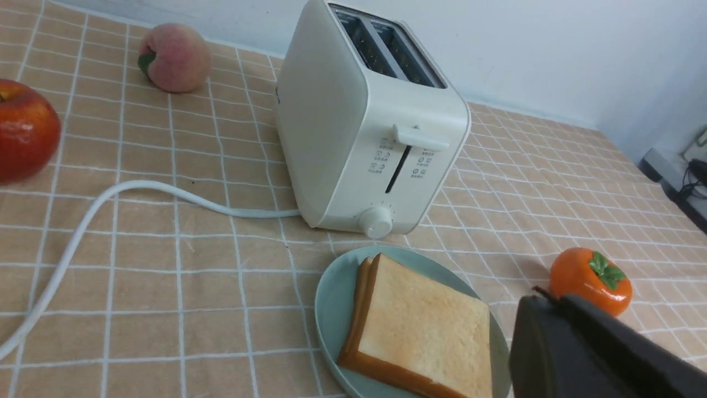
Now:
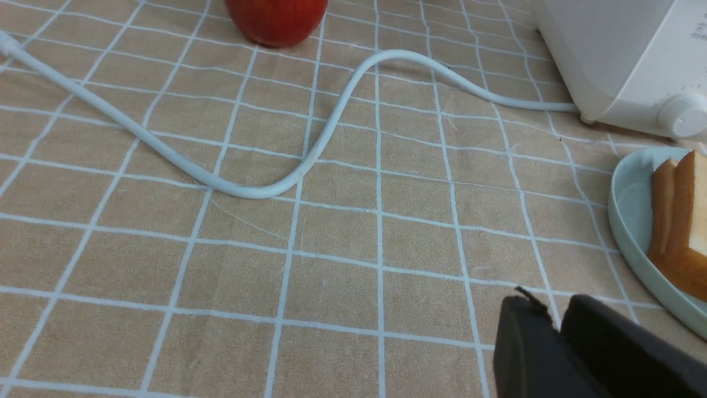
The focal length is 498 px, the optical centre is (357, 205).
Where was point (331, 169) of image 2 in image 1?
[58, 321]
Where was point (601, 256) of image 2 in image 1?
[306, 357]
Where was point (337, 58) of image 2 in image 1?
[74, 186]
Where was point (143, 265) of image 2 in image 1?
out of view
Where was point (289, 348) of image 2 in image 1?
out of view
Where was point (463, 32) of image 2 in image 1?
[211, 140]
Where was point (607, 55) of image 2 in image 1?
[317, 180]
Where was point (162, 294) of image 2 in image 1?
out of view
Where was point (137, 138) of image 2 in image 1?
out of view
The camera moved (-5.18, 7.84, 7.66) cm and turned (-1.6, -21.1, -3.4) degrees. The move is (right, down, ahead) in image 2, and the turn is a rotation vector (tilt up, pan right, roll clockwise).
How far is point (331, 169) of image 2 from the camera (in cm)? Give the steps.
In image 1: (58, 321)
Lens distortion: small
With the camera's turn undone = (58, 321) rotated by (1.6, 21.1, 3.4) degrees = (266, 282)
Parallax in y = 282 - 169 = 113 px
Pixels from centre = 282 - 205 = 77 px
Depth = (focal length * move down - pixels from centre * move ahead) / parallax = (498 * 7.84 - 77 * 7.66) / 113 = (3904.32 - 589.82) / 113 = 3314.5 / 113 = 29.3 cm
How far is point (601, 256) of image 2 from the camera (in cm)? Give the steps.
In image 1: (306, 357)
Lens distortion: small
With the camera's turn undone = (306, 357) rotated by (1.6, 21.1, 3.4) degrees = (483, 348)
Parallax in x = 483 - 601 = -118 px
Pixels from centre = 483 - 357 = 126 px
Depth = (focal length * move right - pixels from centre * move ahead) / parallax = (498 * (-5.18) - 126 * 7.66) / (-118) = (-2579.64 - 965.16) / (-118) = -3544.8 / (-118) = 30.0 cm
